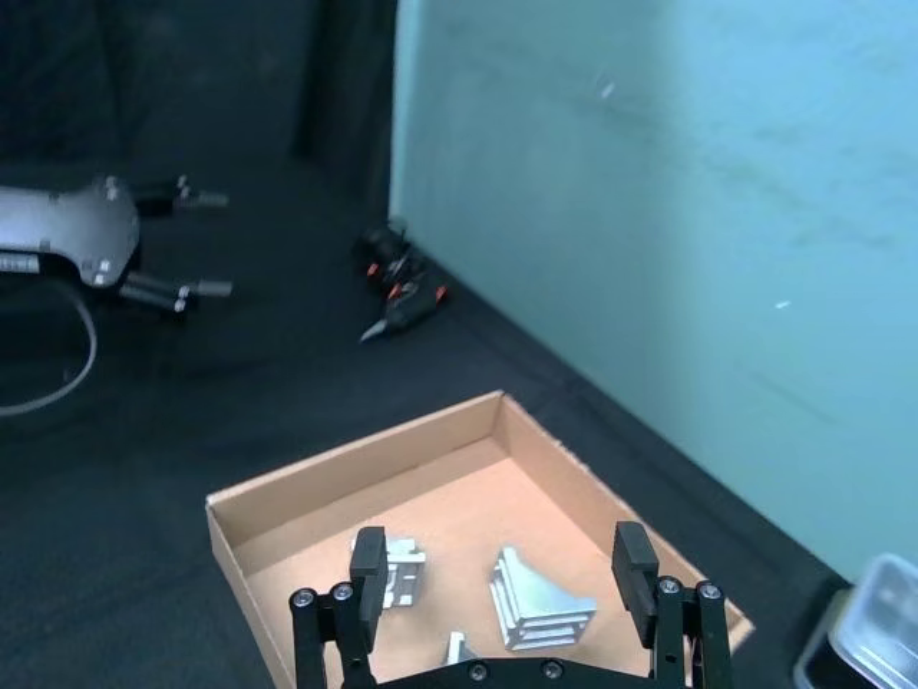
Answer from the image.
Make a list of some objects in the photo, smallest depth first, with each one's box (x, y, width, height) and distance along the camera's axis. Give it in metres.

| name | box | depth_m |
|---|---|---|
| silver metal bracket | [491, 547, 106, 103] | 0.270 |
| silver metal bracket | [383, 538, 43, 71] | 0.276 |
| clear plastic container | [829, 554, 89, 135] | 0.280 |
| cardboard box | [207, 392, 441, 297] | 0.377 |
| black orange tool | [360, 273, 89, 69] | 0.507 |
| black orange tool | [354, 225, 69, 68] | 0.537 |

